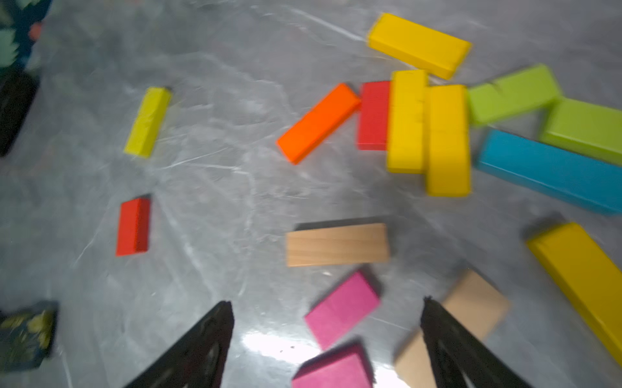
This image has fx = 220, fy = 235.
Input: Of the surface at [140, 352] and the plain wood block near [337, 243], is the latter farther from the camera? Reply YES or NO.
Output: NO
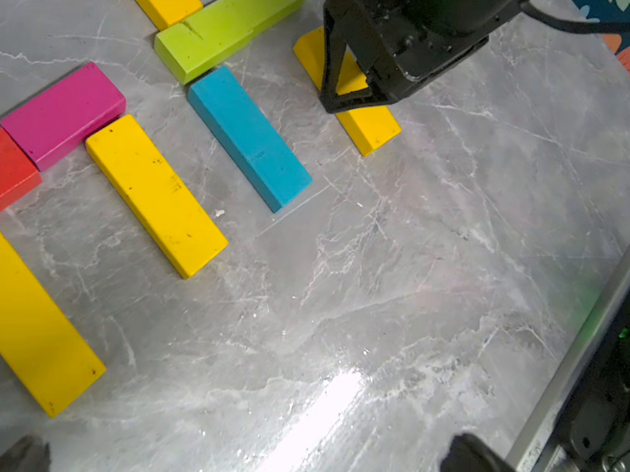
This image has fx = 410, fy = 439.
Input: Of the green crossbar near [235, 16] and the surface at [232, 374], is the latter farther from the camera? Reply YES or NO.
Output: NO
